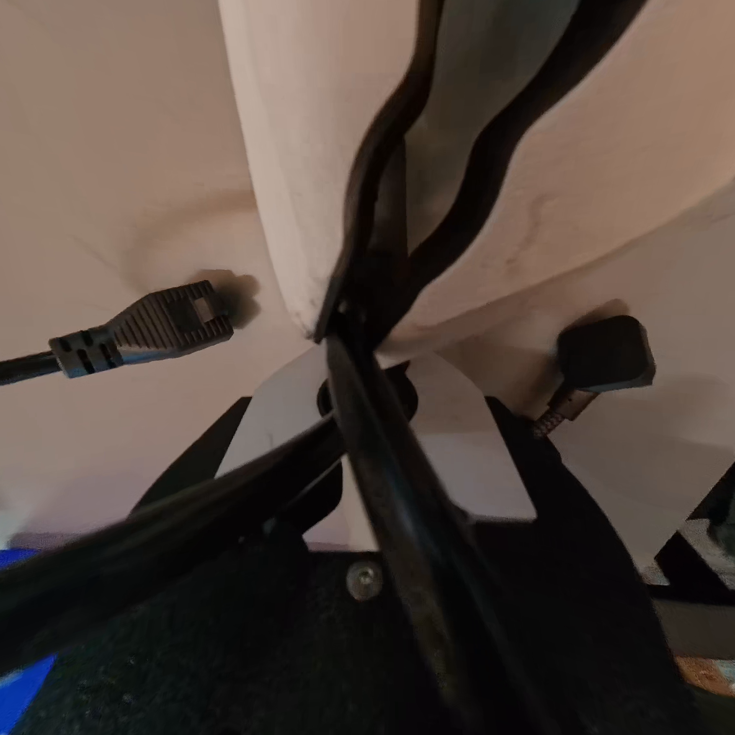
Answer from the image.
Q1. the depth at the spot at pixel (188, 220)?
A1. It's about 5.7 in away.

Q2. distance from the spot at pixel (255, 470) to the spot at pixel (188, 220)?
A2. Close to 5.4 in.

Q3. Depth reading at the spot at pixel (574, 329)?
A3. 6.3 in or so.

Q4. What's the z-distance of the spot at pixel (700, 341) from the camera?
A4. Depth: 6.6 in.

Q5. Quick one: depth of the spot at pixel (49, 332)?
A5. Roughly 6.7 in.

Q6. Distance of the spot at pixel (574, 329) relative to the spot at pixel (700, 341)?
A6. 3.0 in

